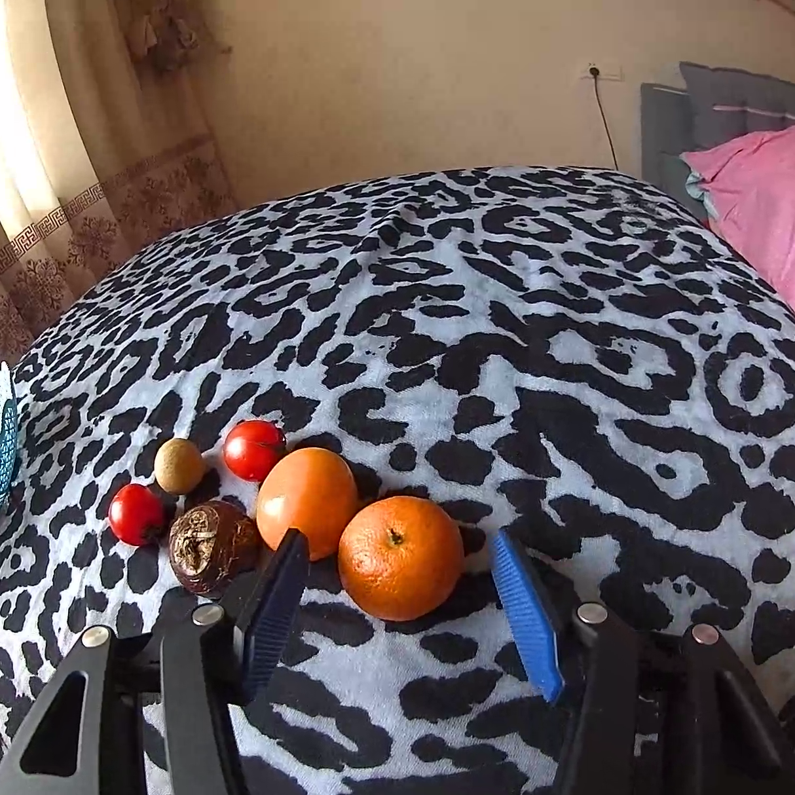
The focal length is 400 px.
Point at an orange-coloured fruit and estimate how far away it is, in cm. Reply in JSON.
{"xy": [401, 554], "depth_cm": 11.1}
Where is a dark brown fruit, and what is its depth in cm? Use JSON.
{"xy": [212, 539], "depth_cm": 13.4}
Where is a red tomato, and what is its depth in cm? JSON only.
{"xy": [256, 444], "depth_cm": 16.2}
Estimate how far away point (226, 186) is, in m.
1.35
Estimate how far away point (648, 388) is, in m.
0.16
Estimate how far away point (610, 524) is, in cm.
13.1
